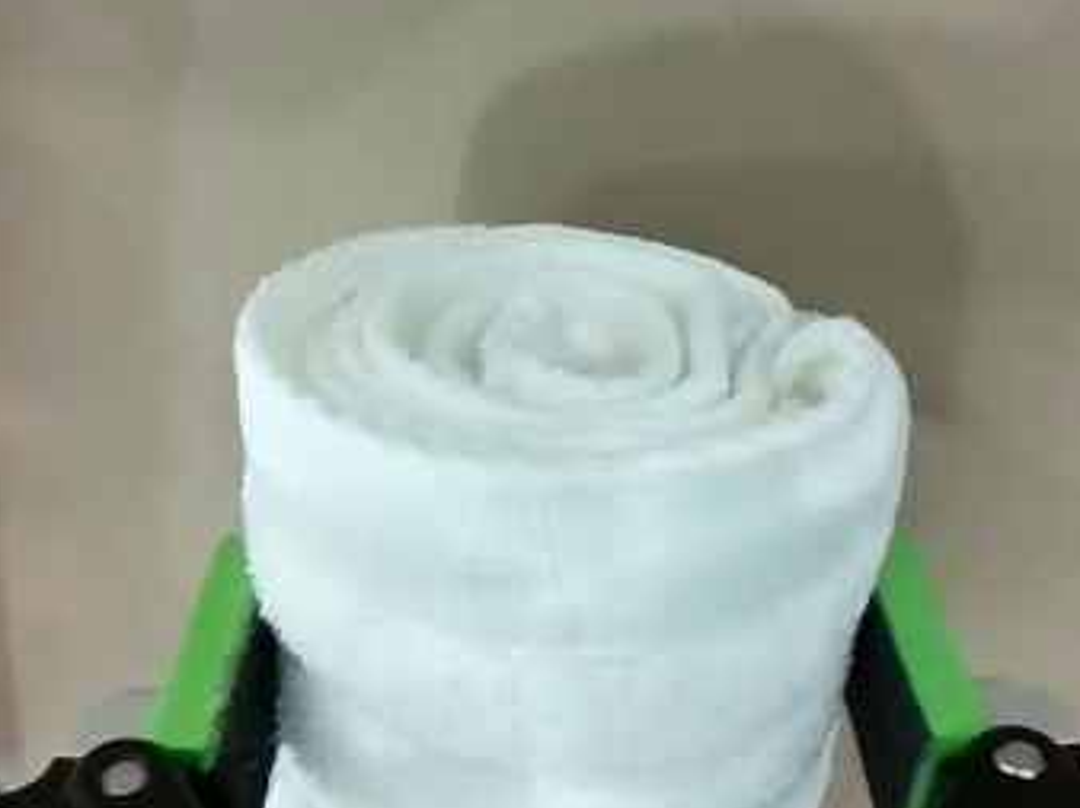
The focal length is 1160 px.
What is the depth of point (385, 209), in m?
0.177
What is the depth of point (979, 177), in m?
0.150
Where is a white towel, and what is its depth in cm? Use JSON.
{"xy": [576, 487], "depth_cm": 9.6}
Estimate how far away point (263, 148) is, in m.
0.180
